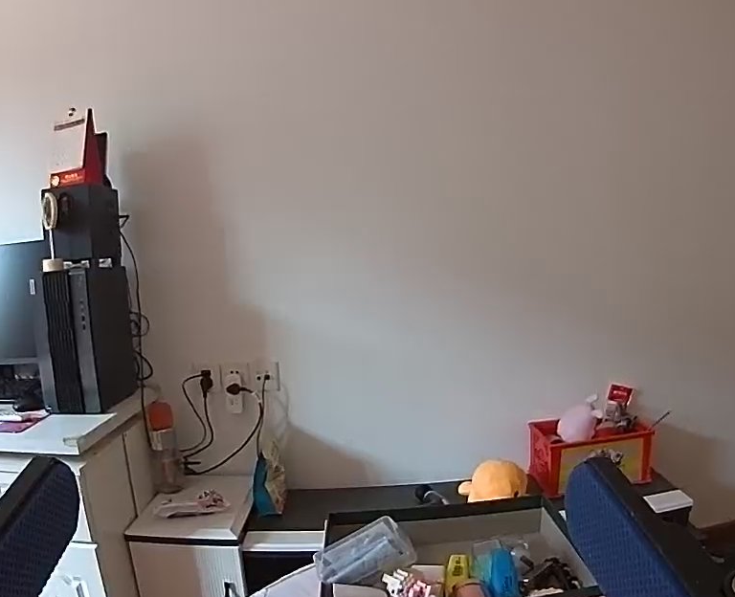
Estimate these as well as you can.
Between the surface at (360,516) and the surface at (652,343), what's the distance?
Answer:
1.35 m
closest to cam between the surface at (235,533) and the surface at (360,516)?
Answer:
the surface at (360,516)
Estimate the camera's range to the surface at (732,229).
Answer:
1.69 m
